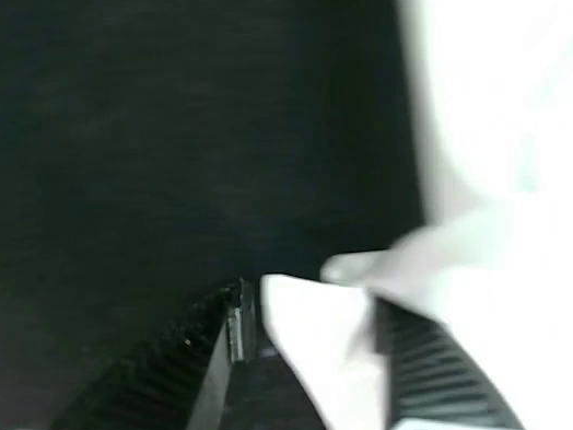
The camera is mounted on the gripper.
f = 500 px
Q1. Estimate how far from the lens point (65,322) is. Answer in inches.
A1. 5.8 in

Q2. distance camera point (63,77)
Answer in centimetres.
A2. 11.6 cm

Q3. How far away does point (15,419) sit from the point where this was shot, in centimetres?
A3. 16.7 cm

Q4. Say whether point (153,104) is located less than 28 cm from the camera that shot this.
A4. Yep

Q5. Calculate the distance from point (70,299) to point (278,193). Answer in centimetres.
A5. 7.0 cm

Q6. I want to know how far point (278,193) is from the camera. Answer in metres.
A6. 0.127 m

